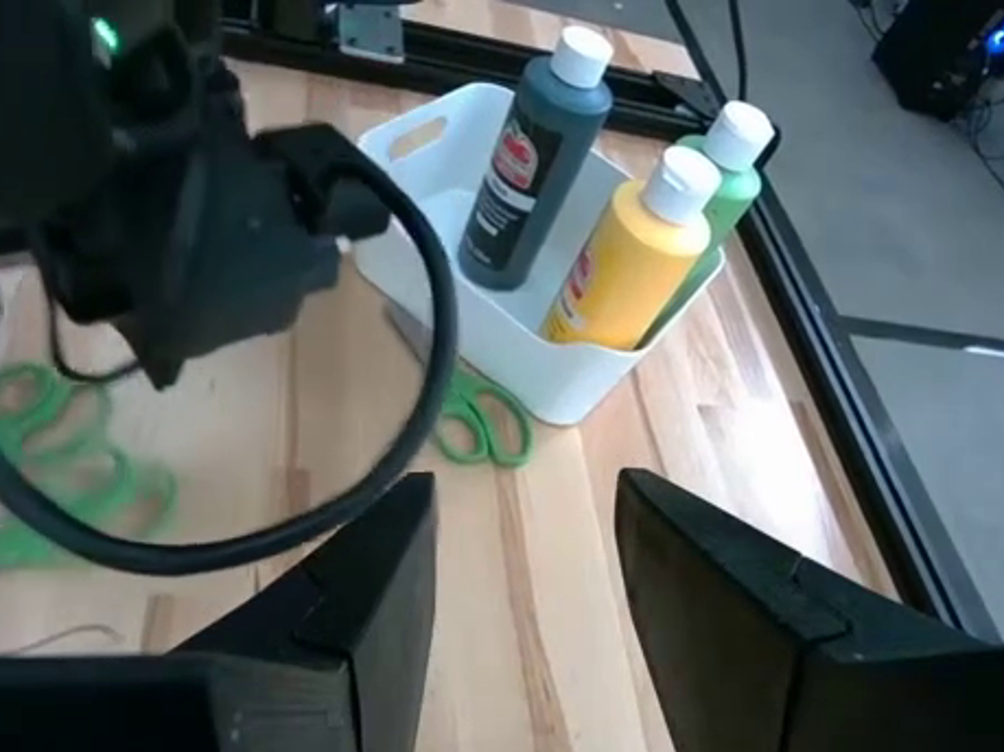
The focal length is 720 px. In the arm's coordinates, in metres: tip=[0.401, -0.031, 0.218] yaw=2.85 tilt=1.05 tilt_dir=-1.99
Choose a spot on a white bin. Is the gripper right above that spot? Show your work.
White bin: pixel (598, 359)
Where the gripper would land: below the image
Offset right in the image ≈ 0.090 m
Offset up in the image ≈ 0.185 m
Image right, in the arm's axes = (cos(yaw), sin(yaw)) = (cos(2.85), sin(2.85)) = (-0.958, 0.287)
Image up, in the arm's axes = (-sin(yaw), cos(yaw)) = (-0.287, -0.958)
Move = offset right × image right + offset up × image up = 0.090 × (-0.958, 0.287) + 0.185 × (-0.287, -0.958) = (-0.139, -0.151) m
Target = tip + move = (0.401, -0.031) + (-0.139, -0.151) = (0.262, -0.182) m
Length of the move = √((-0.139)² + (-0.151)²) = 0.205 m
Lined up (within 0.02 m)? 0.205 ≥ 0.02, so no
